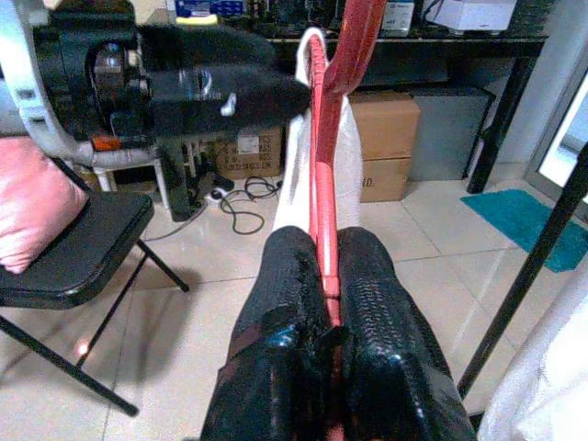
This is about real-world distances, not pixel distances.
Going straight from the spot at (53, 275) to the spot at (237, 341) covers 85.2 centimeters.
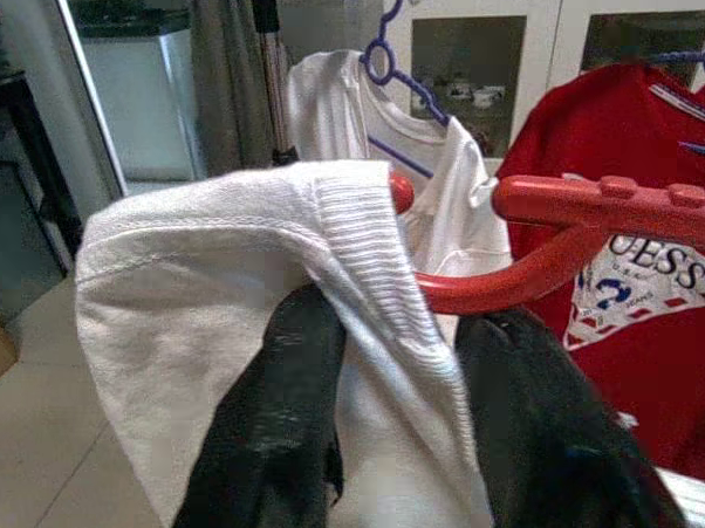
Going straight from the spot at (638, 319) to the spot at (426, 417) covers 56.3 centimeters.
